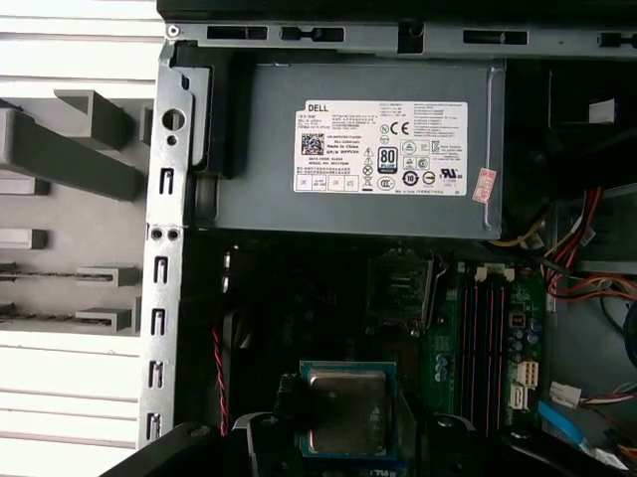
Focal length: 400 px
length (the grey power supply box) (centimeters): 11.5
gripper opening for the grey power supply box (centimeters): 8.0
